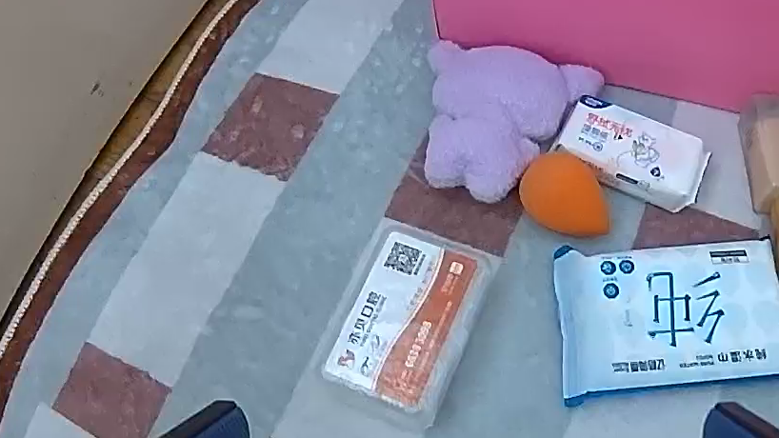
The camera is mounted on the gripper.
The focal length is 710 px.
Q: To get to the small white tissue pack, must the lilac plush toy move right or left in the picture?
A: right
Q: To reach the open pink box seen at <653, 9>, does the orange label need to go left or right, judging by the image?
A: right
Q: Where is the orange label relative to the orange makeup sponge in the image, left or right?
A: left
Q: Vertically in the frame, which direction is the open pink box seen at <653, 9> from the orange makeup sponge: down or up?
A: up
